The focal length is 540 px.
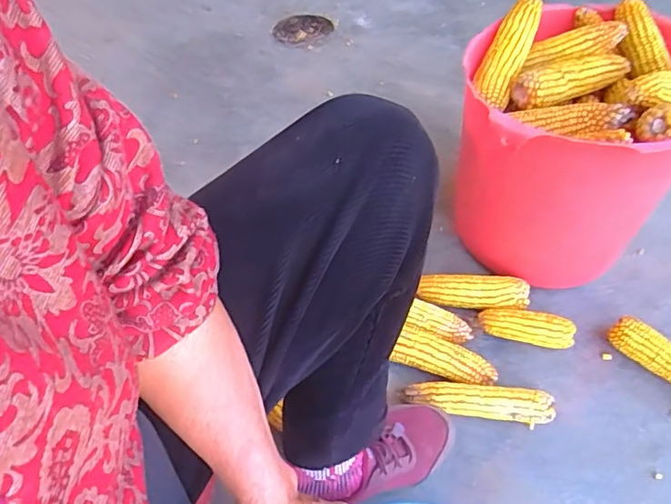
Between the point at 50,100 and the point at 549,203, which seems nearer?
the point at 50,100

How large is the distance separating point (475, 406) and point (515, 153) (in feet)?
1.067

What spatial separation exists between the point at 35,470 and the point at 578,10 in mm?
849

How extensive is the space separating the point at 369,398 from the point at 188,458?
0.216m

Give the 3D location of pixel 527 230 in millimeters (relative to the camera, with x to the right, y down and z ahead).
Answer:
(262, -29, 740)

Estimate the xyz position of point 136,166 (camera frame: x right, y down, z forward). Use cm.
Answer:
(-10.4, -4.5, 28.6)

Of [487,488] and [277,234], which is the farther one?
[487,488]

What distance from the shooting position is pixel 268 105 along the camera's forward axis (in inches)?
44.61

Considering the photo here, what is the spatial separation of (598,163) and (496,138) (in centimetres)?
11.6

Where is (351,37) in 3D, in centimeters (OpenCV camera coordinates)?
(3.9, -51.9, 131.7)

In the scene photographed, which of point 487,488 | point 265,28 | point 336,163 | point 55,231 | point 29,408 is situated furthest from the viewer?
point 265,28

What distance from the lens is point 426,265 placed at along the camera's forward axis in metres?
0.940

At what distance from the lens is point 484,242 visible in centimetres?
79.3

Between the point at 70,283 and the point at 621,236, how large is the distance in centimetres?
70.4

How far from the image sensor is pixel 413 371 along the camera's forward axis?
2.501 feet

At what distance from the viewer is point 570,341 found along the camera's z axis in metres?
0.761

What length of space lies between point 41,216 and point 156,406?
18.5 cm

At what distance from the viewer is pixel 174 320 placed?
31.0 centimetres

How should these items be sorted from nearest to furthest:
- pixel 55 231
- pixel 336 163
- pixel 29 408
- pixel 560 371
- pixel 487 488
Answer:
1. pixel 29 408
2. pixel 55 231
3. pixel 336 163
4. pixel 487 488
5. pixel 560 371

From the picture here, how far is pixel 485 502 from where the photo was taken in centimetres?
65.4

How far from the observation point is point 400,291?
39.4 centimetres

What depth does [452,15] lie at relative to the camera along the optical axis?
4.686 feet
